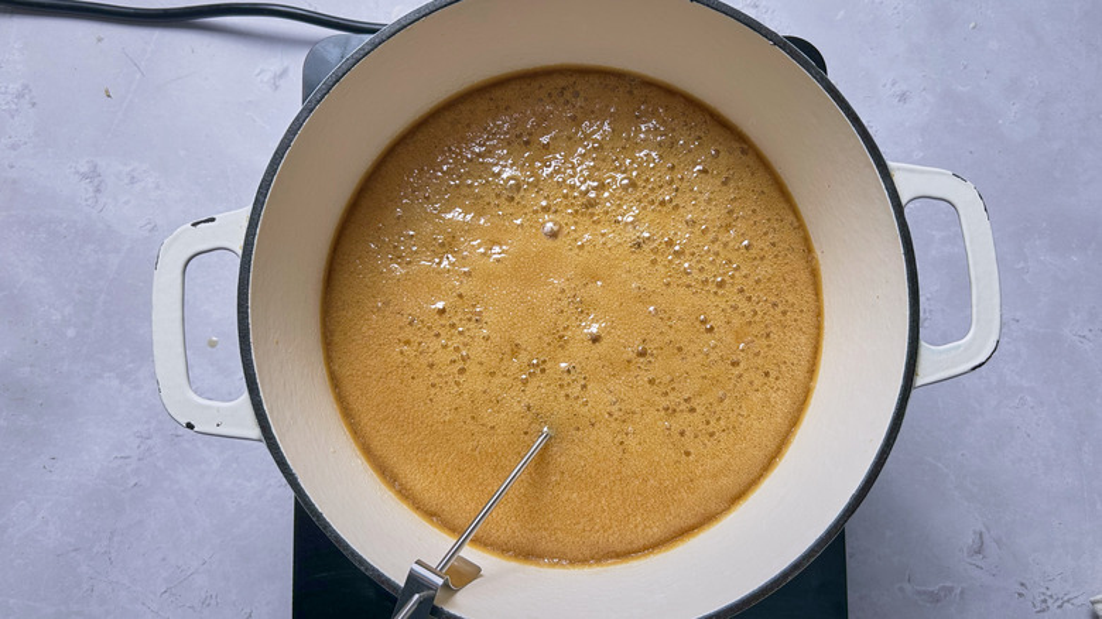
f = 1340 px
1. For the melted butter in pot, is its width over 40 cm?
no
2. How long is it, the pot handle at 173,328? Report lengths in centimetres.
Taking its longest dimension, the pot handle at 173,328 measures about 8.6 cm.
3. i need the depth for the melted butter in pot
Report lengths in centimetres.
The range from the camera to the melted butter in pot is 62.3 cm.
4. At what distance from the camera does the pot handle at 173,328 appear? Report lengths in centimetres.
The distance from the camera to the pot handle at 173,328 is 55.8 cm.
